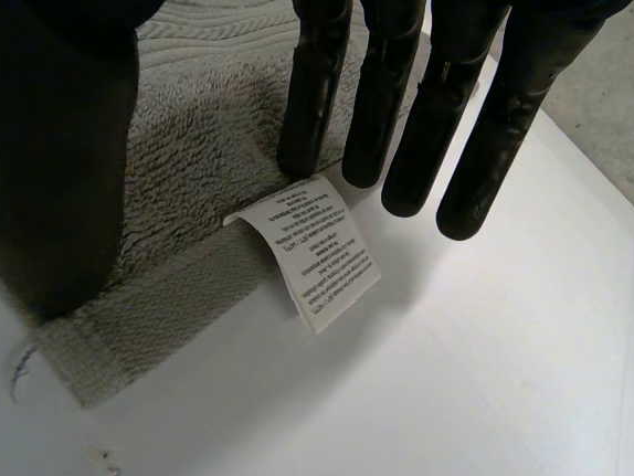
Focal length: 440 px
(1) In this picture, how far from the camera is point (264, 318)?
Solution: 11.5 centimeters
(2) Compute the depth of point (198, 19) in camera coordinates.
Solution: 16.0 centimeters
(3) distance point (260, 456) and point (484, 291)
Solution: 12.8 centimeters
(4) How much is the distance from point (264, 318) to point (535, 319)?
Solution: 14.4 centimeters
(5) Depth of point (260, 456) from the viewer?
Solution: 9.6 centimeters
(6) Is point (615, 338) further back in the scene than point (430, 245)? Write 1 for yes and 0 for no.
Solution: 1
